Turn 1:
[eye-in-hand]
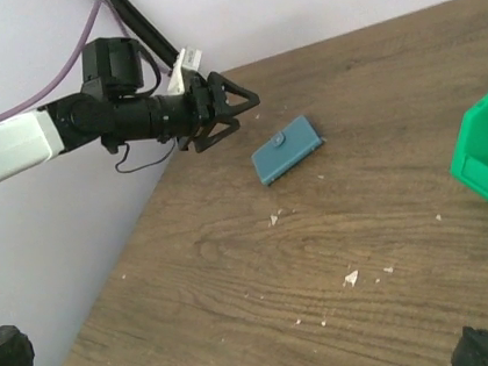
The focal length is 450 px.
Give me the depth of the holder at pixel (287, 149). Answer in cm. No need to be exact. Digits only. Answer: 67
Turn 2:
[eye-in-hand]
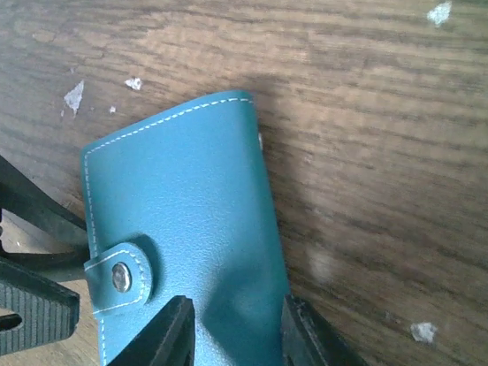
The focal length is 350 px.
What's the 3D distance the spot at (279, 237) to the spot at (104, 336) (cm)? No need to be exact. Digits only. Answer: 7
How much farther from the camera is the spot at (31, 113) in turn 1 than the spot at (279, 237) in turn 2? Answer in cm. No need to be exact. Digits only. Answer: 37
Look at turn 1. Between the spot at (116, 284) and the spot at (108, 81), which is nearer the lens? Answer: spot at (108, 81)
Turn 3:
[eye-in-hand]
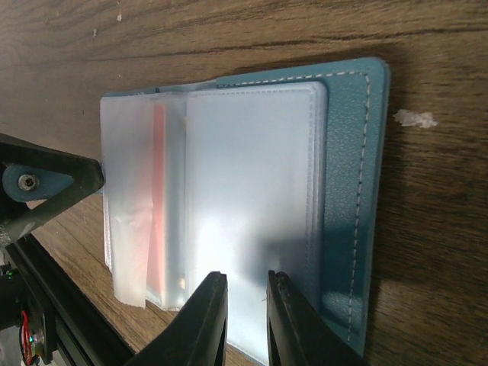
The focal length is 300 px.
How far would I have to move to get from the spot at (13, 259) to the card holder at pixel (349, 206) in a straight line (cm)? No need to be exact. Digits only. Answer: 45
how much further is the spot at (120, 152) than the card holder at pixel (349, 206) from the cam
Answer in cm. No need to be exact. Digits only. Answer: 6
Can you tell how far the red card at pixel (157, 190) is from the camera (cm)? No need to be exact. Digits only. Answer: 13
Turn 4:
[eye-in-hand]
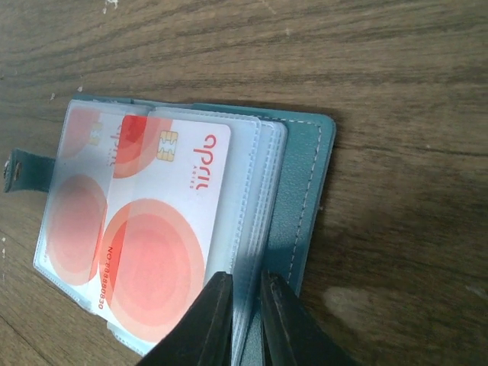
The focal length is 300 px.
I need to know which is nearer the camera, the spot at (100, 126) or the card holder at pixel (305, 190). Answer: card holder at pixel (305, 190)
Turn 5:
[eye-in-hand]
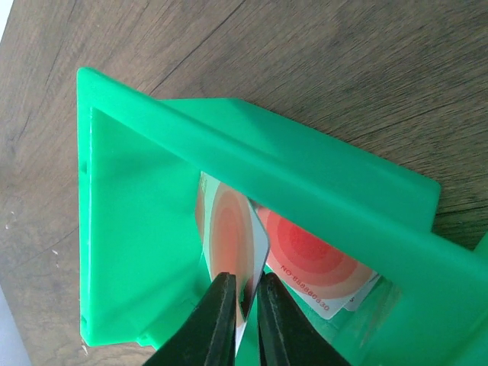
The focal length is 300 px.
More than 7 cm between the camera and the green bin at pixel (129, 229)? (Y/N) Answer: Y
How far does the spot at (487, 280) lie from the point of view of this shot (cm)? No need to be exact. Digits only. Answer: 5
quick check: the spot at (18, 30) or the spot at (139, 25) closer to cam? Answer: spot at (139, 25)
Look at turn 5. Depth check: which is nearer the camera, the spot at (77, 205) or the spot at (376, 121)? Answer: spot at (376, 121)
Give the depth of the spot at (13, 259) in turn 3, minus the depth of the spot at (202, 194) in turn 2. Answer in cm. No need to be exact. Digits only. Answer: 28
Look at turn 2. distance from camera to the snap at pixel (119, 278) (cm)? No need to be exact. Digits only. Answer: 11
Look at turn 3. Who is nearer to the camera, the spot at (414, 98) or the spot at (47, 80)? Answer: spot at (414, 98)
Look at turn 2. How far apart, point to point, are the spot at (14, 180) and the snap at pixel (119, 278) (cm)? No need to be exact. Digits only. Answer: 7
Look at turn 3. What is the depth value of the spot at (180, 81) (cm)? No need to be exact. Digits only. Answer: 13
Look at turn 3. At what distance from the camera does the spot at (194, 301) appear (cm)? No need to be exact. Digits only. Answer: 7
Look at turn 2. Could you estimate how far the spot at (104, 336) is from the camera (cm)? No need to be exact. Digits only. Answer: 12
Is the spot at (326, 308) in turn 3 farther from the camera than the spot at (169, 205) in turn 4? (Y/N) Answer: N
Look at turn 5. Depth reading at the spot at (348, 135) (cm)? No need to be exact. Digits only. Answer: 13
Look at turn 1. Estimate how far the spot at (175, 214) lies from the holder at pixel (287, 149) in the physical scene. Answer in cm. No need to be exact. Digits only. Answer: 25
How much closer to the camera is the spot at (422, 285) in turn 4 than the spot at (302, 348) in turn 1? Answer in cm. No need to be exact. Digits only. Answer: 41
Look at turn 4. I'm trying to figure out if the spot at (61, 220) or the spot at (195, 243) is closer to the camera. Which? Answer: spot at (195, 243)
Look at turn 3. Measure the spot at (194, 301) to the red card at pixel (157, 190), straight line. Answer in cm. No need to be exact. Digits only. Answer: 7
